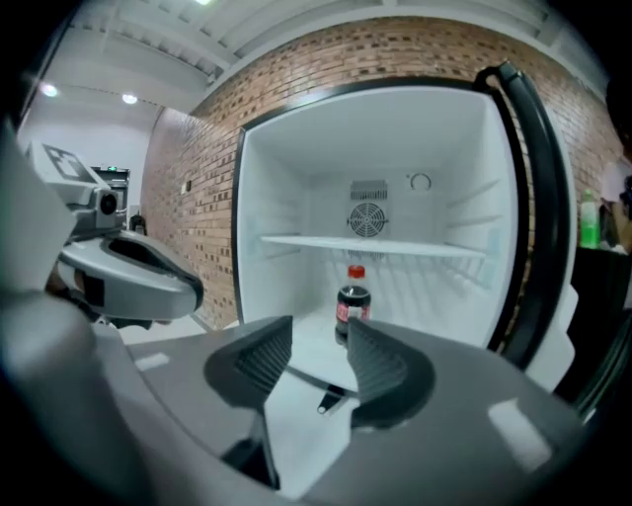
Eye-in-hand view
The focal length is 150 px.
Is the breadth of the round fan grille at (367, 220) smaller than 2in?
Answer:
No.
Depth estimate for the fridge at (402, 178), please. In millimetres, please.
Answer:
Approx. 297mm.
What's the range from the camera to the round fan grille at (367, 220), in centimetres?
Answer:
Approx. 33.4cm.
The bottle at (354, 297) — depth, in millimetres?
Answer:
Approx. 234mm.
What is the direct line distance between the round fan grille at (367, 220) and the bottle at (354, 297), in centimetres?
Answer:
Approx. 18.5cm.
